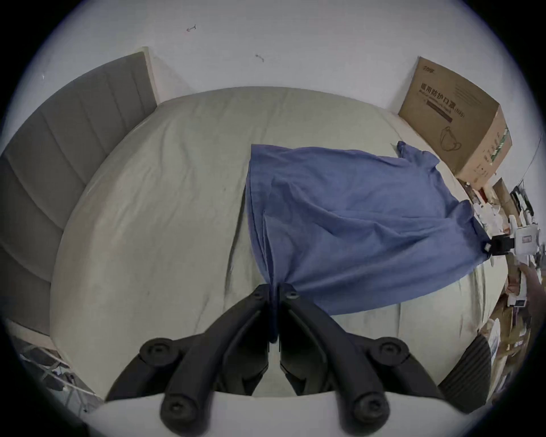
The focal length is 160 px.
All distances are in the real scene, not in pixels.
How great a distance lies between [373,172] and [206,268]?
1.188 ft

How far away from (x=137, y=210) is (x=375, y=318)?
1.378ft

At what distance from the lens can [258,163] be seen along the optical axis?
29.2 centimetres

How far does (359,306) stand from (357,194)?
0.609ft

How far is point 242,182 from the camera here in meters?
0.269

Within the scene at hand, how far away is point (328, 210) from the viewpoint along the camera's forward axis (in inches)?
9.29

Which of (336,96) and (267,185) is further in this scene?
(336,96)

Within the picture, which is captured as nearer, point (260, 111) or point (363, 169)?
point (363, 169)

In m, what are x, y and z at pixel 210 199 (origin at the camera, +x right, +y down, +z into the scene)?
(-0.102, -0.032, 0.248)

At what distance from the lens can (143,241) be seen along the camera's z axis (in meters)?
0.203

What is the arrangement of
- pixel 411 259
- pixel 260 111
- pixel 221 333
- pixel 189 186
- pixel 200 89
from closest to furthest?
pixel 221 333, pixel 411 259, pixel 189 186, pixel 260 111, pixel 200 89

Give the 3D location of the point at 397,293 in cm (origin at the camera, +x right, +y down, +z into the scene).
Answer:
(17.9, 10.7, 17.3)

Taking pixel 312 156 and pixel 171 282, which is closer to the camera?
pixel 171 282

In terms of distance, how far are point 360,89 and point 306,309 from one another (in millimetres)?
1090

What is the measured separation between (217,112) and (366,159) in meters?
0.466

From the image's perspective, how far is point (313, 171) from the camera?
0.934ft

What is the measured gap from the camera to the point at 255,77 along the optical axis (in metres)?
0.620

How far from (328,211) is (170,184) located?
28.1 centimetres

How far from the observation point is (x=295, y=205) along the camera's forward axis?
23.3cm

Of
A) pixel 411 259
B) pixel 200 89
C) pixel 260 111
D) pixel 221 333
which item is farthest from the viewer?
pixel 200 89

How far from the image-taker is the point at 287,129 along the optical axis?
37.6 cm

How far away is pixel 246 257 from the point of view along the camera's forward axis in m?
0.202

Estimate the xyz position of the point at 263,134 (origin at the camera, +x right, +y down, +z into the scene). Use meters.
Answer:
(-0.023, -0.203, 0.356)
